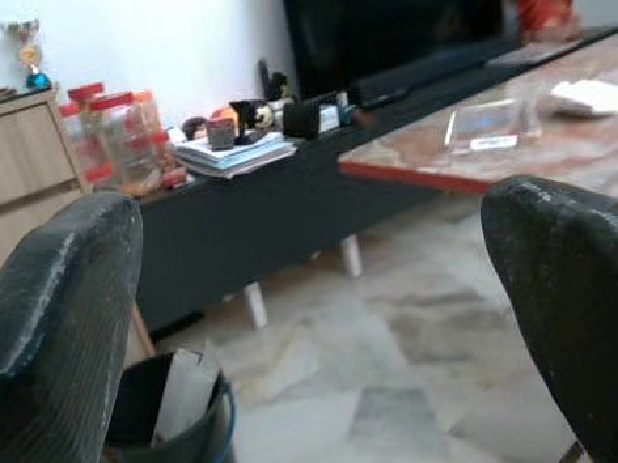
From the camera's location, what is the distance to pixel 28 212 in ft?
3.180

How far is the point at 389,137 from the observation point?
0.763 metres

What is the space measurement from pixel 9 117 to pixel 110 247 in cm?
100.6

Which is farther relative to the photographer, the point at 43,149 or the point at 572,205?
the point at 43,149

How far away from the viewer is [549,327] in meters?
0.084

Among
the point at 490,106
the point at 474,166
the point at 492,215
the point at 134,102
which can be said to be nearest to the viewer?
the point at 492,215

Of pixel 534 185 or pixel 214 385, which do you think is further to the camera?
pixel 214 385

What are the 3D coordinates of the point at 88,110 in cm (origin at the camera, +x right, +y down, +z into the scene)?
(-52.6, -28.8, 123.8)

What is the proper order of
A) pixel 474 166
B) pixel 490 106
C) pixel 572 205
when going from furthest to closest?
pixel 490 106 > pixel 474 166 > pixel 572 205

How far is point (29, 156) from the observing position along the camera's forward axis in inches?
37.44

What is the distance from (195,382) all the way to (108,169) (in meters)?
0.579

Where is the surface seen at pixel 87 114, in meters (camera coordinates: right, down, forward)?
(-0.529, -0.278, 1.236)

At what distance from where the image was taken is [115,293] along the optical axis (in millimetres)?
79

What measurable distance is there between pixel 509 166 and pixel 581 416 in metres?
0.522

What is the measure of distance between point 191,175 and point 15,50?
0.578 m

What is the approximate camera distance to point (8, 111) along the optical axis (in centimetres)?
91.7

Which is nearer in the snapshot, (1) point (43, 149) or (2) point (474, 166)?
(2) point (474, 166)

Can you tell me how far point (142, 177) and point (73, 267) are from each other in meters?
1.345

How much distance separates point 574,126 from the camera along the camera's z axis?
640 mm

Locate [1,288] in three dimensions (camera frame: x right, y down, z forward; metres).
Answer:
(-0.037, 0.007, 0.061)

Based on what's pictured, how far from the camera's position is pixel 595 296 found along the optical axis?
72mm

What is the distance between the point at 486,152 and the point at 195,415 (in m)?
0.771

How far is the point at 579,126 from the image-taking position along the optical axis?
0.637 m
